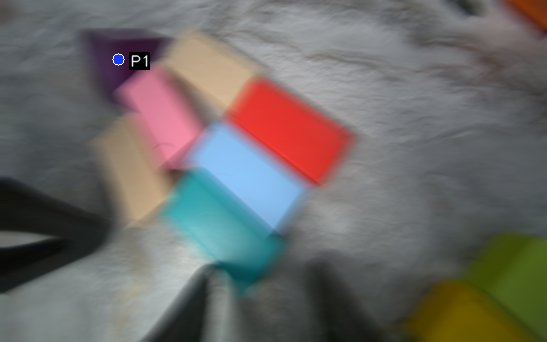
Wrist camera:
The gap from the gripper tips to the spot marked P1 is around 147 mm.
